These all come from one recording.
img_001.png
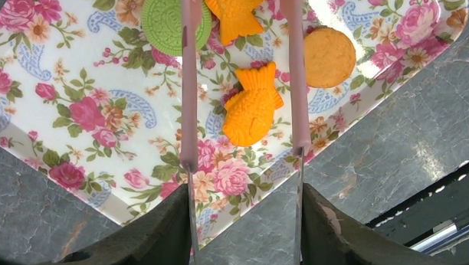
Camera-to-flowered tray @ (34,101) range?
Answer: Close to 24.2 cm.
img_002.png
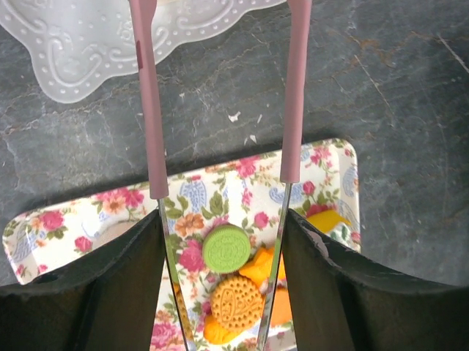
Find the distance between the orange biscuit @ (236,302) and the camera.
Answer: Its depth is about 28.7 cm.
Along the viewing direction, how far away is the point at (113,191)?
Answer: The point at (113,191) sits about 23.8 cm away.
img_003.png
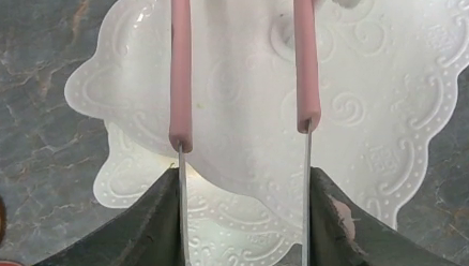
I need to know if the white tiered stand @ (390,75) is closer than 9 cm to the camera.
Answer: no
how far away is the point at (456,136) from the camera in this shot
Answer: 45.6 cm.
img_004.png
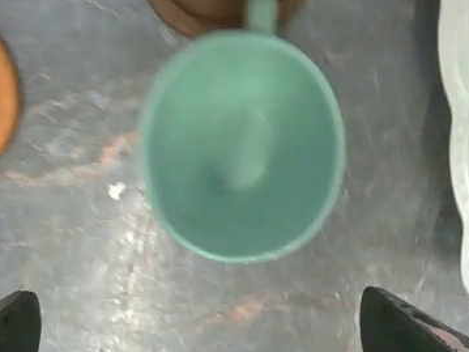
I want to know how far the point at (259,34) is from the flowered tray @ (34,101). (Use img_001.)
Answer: About 16.5 cm.
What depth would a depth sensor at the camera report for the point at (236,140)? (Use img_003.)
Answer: Depth: 18.8 cm.
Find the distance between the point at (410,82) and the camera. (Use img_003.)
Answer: About 19.2 cm.
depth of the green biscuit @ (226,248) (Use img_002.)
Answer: 28.2 cm, roughly.
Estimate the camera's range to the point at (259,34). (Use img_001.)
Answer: About 22.5 cm from the camera.
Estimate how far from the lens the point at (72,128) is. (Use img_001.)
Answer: About 25.1 cm from the camera.
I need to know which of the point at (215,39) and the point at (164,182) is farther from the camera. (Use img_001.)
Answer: The point at (164,182) is more distant.
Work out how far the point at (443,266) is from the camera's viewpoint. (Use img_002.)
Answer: Roughly 38.4 cm from the viewpoint.
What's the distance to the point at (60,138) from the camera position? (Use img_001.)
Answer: The camera is 25.4 cm from the point at (60,138).
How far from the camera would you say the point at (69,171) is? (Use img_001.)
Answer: The depth is 26.1 cm.
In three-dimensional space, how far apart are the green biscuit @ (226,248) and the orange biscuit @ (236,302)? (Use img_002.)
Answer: About 5.2 cm apart.
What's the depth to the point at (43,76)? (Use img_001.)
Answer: Roughly 23.5 cm from the viewpoint.
